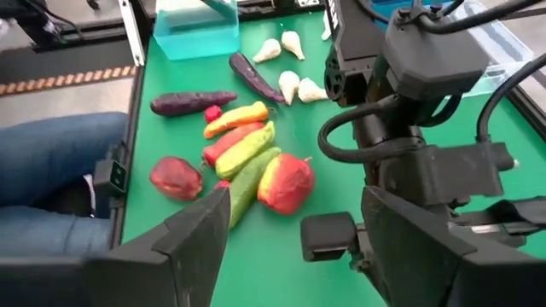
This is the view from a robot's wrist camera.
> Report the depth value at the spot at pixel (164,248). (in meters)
0.061 m
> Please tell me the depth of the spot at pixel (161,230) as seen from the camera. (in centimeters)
7.0 cm
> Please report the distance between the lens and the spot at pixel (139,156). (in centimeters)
50.7 cm
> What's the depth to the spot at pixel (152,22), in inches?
28.1 in
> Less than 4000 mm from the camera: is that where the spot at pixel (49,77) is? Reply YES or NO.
YES
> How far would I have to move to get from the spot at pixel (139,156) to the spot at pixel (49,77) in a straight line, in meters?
1.617 m
